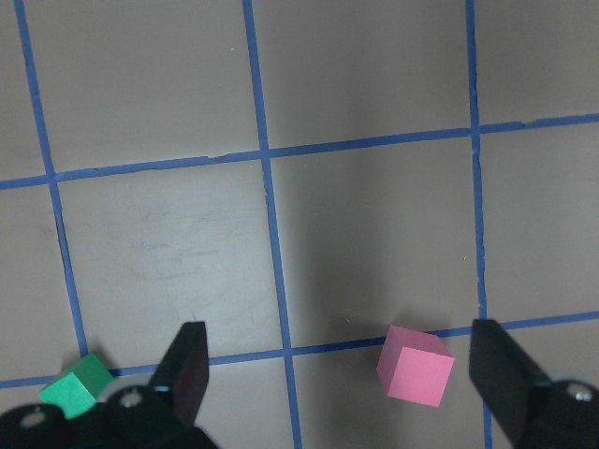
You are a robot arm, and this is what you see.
To drag the green cube at (73, 390) away from the pink cube at (415, 365), should I pull it leftward in the picture?
Yes
If you stood behind the lens, would the pink cube at (415, 365) be on your right compared to the green cube at (73, 390)?
Yes
